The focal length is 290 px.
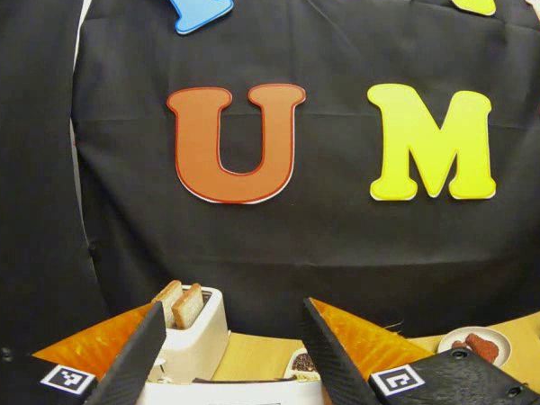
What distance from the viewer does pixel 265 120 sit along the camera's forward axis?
606mm

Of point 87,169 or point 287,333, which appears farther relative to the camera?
point 287,333

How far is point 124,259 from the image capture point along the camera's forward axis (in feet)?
2.209

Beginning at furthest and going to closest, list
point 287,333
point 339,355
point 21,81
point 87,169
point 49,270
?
point 287,333 > point 87,169 > point 49,270 > point 21,81 > point 339,355

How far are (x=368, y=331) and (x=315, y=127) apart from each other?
549mm

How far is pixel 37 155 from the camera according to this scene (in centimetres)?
49.0

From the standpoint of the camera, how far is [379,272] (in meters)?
0.629

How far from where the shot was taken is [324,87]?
1.919 feet

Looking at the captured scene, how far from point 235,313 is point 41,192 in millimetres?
585

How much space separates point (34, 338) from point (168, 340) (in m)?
0.478

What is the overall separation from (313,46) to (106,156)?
1.897 feet

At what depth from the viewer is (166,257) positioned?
2.131 ft

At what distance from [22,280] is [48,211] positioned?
0.685ft

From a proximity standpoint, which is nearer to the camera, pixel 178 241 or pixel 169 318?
pixel 169 318

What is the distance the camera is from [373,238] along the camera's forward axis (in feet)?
2.044

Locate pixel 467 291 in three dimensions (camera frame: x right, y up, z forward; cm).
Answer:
(54.4, -28.1, 60.9)

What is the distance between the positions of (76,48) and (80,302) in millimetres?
786

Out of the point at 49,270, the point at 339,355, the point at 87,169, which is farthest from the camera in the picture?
the point at 87,169

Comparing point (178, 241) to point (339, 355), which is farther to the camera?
point (178, 241)

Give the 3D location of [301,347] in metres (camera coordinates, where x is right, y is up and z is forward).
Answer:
(0.078, -0.368, 0.562)

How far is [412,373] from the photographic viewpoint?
0.071 meters

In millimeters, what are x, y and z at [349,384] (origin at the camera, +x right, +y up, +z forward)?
(30, -75, 80)

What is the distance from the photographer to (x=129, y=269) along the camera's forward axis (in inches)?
26.68
